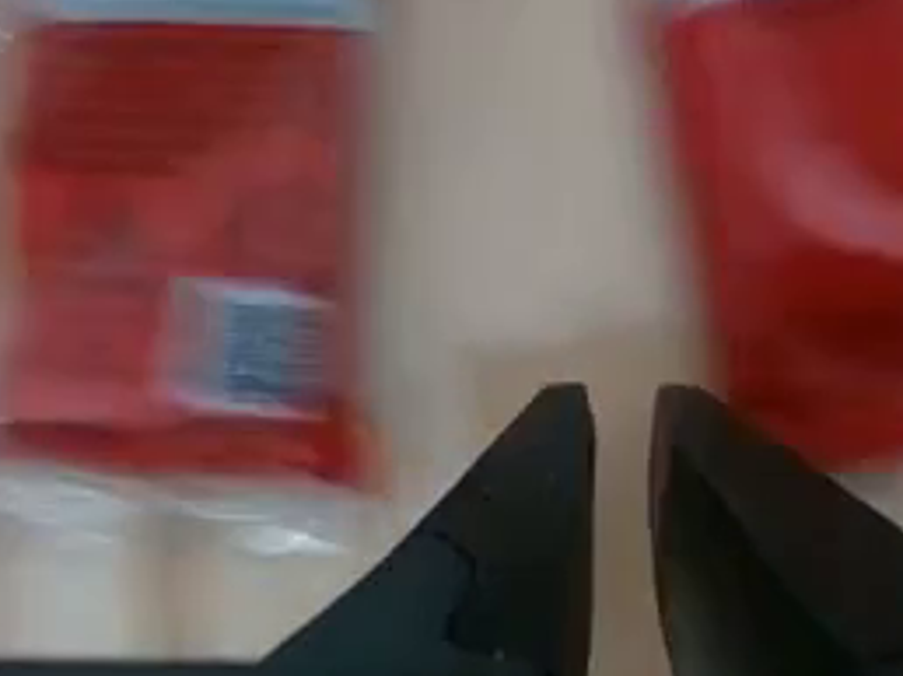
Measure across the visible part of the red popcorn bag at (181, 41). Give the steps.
Actual size: about 4.0 cm
Endpoints: (23, 38), (366, 45)
Size in pixels = sqrt((366 - 23)^2 + (45 - 38)^2) = 343 px
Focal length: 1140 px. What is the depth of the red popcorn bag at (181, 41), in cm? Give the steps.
Distance = focal length * actual size / size in pixels = 1140 * 4.0 / 343 = 13.3 cm
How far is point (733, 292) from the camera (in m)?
0.109
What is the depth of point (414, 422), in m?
0.123
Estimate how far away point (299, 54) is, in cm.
12.4
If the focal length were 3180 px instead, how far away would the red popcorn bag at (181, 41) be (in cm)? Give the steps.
Distance = focal length * actual size / size in pixels = 3180 * 4.0 / 343 = 37.1 cm
